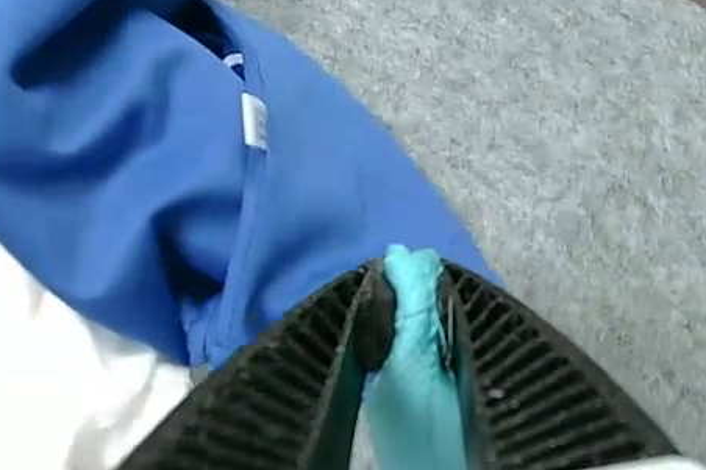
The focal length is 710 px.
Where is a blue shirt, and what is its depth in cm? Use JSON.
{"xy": [116, 141], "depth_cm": 18.3}
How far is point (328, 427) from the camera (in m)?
0.094
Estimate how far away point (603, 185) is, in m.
0.273
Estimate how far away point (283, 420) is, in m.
0.090
